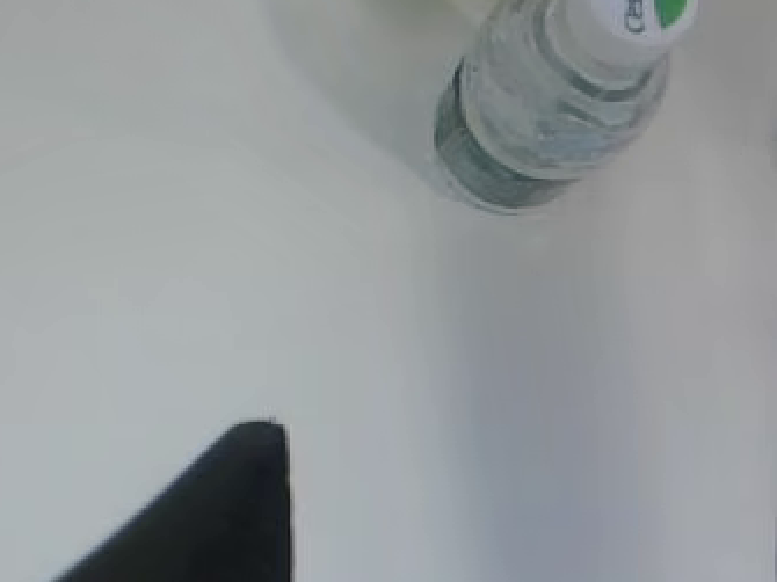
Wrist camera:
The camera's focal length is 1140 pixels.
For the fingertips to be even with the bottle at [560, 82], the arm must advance 8 inches.
